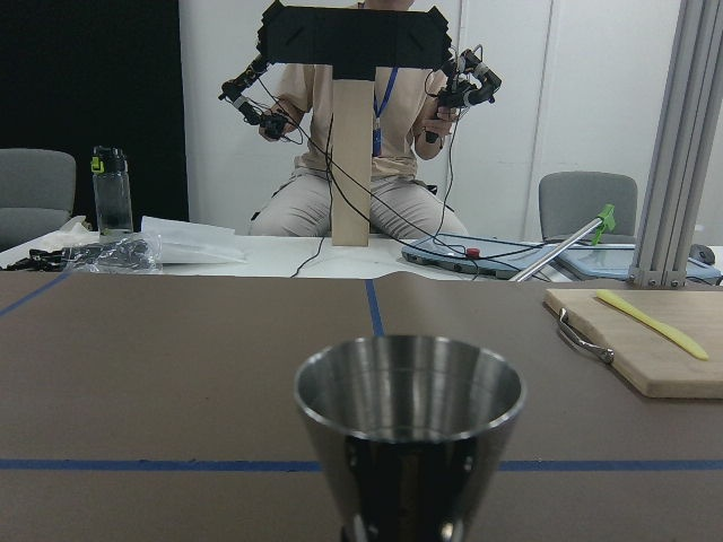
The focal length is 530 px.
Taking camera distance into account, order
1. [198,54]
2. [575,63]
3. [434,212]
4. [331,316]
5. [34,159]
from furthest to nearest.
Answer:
1. [575,63]
2. [198,54]
3. [34,159]
4. [434,212]
5. [331,316]

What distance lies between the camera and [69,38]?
218.2cm

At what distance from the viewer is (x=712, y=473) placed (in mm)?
340

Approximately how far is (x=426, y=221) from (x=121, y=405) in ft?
4.017

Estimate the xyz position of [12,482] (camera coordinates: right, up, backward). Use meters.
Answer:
(-0.209, -0.125, -0.312)

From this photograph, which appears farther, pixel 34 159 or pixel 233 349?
pixel 34 159

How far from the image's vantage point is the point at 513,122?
2.552 meters

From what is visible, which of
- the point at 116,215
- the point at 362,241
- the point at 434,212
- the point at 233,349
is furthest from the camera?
the point at 434,212

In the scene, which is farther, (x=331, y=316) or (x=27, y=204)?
(x=27, y=204)

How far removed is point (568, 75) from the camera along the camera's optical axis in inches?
98.59

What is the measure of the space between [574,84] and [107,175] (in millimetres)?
2225

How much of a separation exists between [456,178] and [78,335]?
229.4 cm

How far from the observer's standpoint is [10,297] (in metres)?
0.607

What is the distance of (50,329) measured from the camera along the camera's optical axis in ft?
1.728

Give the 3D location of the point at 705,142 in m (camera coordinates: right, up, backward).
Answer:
(0.430, 0.165, -0.655)

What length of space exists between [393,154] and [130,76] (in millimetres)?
1301

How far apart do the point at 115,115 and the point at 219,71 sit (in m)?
0.492

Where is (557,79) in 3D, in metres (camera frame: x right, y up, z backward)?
(0.932, 0.929, -2.504)

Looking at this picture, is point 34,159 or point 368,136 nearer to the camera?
point 368,136

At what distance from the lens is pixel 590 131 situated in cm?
259.4

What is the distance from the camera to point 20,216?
2.161 metres

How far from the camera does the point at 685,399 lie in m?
0.431

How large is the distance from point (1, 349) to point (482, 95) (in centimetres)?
112.9
